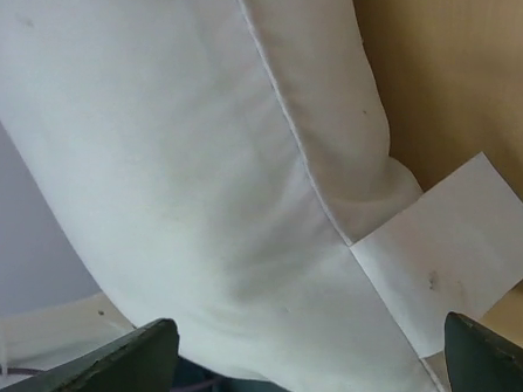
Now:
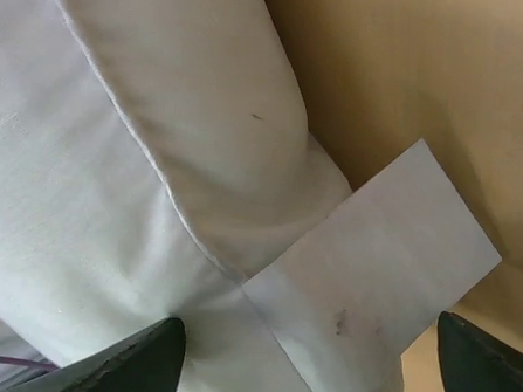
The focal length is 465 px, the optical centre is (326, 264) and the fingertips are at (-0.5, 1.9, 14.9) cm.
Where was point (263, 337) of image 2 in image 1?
[363, 287]
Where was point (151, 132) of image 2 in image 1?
[297, 112]
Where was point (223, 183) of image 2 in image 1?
[342, 158]
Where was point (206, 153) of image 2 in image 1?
[332, 133]
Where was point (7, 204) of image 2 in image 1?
[179, 160]
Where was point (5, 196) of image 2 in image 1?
[179, 153]
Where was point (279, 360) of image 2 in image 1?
[375, 306]
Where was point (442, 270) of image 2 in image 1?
[508, 251]
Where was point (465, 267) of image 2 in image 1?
out of view
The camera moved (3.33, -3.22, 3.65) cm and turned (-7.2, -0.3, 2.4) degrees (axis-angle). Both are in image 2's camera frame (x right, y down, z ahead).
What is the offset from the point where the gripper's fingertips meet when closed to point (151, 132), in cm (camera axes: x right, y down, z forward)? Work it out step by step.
In image 1: (297, 112)
Lens distortion: small
With the camera's turn undone = (297, 112) rotated by (7.2, 0.3, -2.4) degrees = (290, 46)
Parallax in x = 290 - 151 = 139 px
Pixels from centre = 290 - 326 = -36 px
Depth = (focal length × move right - pixels from centre × move ahead) / parallax = (465 × 3.33 - (-36) × 3.65) / 139 = (1548.45 - (-131.4)) / 139 = 1679.85 / 139 = 12.1 cm
Right of the camera = (x - centre x) × depth / focal length = (151 - 326) × 12.1 / 465 = -4.6 cm
Down from the camera = (y - centre y) × depth / focal length = (132 - 264) × 12.1 / 465 = -3.4 cm
From the fingertips = (right, down, depth) - fingertips = (-4.6, -3.4, 12.1) - (-0.5, 1.9, 14.9) = (-4.1, -5.3, -2.8) cm
Would the fingertips close on that exact spot? no
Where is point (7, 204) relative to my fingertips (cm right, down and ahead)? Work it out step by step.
In image 1: (179, 160)
Lens distortion: small
With the camera's turn undone = (179, 160) rotated by (7.2, 0.3, -2.4) degrees = (171, 103)
Parallax in x = 171 - 7 = 164 px
Pixels from centre = 171 - 326 = -155 px
Depth = (focal length × move right - pixels from centre × move ahead) / parallax = (465 × 3.33 - (-155) × 3.65) / 164 = (1548.45 - (-565.75)) / 164 = 2114.2 / 164 = 12.9 cm
Right of the camera ≈ -9.0 cm
Down from the camera ≈ -1.7 cm
From the fingertips = (right, down, depth) - fingertips = (-9.0, -1.7, 12.9) - (-0.5, 1.9, 14.9) = (-8.5, -3.6, -2.0) cm
Would the fingertips close on that exact spot? no
